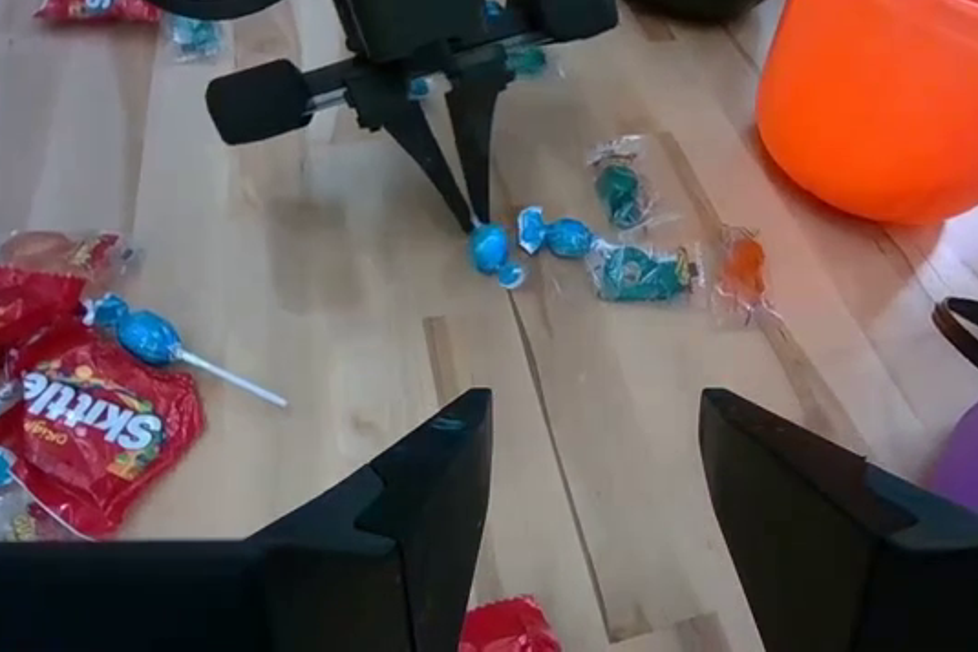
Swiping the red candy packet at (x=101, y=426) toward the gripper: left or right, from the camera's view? right
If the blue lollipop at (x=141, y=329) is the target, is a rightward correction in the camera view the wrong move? yes
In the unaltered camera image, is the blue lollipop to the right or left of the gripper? left
